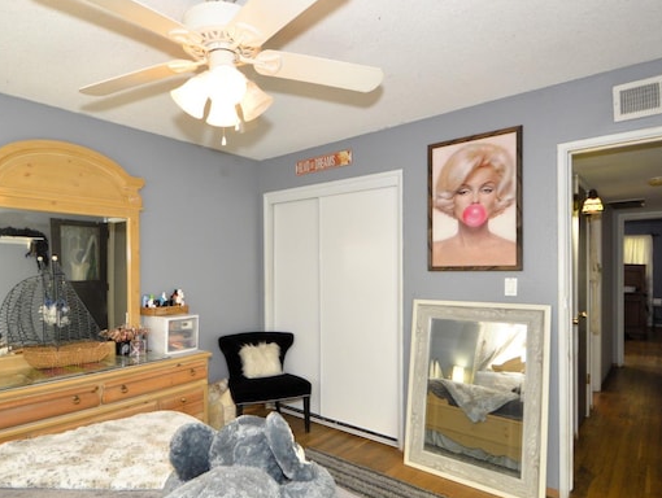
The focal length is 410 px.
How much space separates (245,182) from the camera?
158 inches

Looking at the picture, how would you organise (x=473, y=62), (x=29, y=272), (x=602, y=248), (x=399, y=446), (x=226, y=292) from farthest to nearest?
(x=602, y=248) → (x=226, y=292) → (x=399, y=446) → (x=29, y=272) → (x=473, y=62)

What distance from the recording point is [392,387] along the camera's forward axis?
10.5 feet

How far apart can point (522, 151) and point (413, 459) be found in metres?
2.19

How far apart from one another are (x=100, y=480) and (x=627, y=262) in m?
11.2

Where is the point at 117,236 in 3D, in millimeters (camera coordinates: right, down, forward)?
(-1578, -88, 3027)

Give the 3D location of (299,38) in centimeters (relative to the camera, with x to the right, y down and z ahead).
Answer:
(-15, -99, 196)

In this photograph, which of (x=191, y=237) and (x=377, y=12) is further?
(x=191, y=237)

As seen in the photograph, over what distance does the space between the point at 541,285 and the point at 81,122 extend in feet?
10.7

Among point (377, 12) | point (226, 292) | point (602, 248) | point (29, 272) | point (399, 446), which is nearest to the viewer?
point (377, 12)

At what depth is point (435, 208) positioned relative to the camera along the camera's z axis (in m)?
2.98

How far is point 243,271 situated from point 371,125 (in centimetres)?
182

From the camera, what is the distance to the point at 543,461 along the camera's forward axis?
2.35 meters

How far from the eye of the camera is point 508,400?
2.54 metres

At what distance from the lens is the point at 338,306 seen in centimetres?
358

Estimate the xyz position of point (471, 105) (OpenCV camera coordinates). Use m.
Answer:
(0.96, -0.97, 2.83)

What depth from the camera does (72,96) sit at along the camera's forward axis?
260 centimetres

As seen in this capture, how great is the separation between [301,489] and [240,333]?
2.70 metres

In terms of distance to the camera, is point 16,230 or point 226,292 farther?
point 226,292

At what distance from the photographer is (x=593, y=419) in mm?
3781

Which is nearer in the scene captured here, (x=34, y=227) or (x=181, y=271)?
(x=34, y=227)

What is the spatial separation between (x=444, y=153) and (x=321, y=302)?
5.42ft

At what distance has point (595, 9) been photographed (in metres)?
1.77
